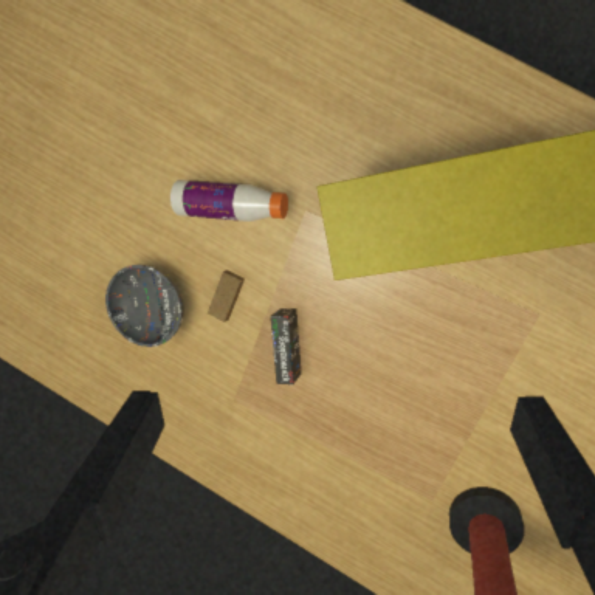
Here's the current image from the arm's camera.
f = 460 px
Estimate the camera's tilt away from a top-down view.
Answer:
22 degrees
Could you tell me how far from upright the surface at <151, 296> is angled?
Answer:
90 degrees
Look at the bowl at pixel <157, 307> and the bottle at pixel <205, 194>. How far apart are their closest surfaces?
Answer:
7.5 cm
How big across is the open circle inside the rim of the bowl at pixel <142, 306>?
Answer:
10.1 cm
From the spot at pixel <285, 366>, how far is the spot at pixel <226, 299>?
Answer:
11.4 cm
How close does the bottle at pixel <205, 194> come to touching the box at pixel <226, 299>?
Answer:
6.6 cm
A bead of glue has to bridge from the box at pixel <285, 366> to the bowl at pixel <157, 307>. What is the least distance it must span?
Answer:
12.0 cm
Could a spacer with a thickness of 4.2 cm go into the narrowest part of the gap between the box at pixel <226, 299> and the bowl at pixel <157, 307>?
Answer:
no
